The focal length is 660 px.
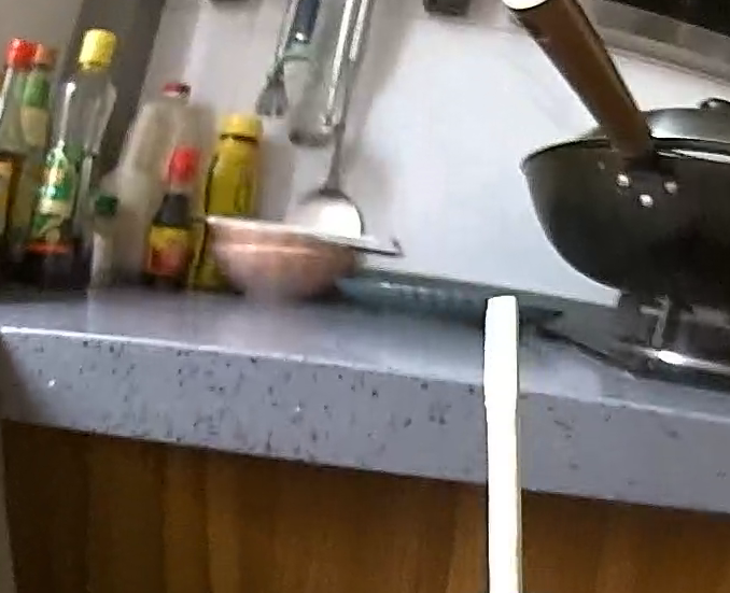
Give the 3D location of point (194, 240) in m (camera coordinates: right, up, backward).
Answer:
(-0.198, 0.071, -0.754)

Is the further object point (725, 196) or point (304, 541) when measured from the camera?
point (725, 196)

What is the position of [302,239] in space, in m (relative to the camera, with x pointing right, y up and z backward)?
(-0.067, 0.061, -0.698)

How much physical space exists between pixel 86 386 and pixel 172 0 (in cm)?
79.1

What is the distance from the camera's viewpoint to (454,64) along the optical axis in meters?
0.855

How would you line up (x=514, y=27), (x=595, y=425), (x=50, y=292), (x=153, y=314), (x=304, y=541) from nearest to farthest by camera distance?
(x=595, y=425) → (x=304, y=541) → (x=153, y=314) → (x=50, y=292) → (x=514, y=27)

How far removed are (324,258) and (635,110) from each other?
1.275 ft

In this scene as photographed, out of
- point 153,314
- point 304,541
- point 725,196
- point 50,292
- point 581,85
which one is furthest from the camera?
point 50,292

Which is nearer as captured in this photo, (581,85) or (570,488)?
(570,488)

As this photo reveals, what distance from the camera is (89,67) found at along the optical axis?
1.948ft

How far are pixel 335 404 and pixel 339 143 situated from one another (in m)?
0.639

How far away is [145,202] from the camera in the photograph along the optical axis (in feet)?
2.444

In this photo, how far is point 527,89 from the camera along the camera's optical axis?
2.794ft

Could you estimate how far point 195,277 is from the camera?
76.9cm

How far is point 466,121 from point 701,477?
2.230 ft

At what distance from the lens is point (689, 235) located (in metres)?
0.454

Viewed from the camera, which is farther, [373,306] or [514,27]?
[514,27]

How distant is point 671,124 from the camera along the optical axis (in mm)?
463

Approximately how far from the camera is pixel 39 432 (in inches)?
12.53

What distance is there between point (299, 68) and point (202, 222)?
0.236m

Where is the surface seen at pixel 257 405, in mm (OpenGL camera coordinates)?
(-46, -44, -276)

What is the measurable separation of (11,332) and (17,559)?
0.443 ft

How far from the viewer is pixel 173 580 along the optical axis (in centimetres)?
31.4
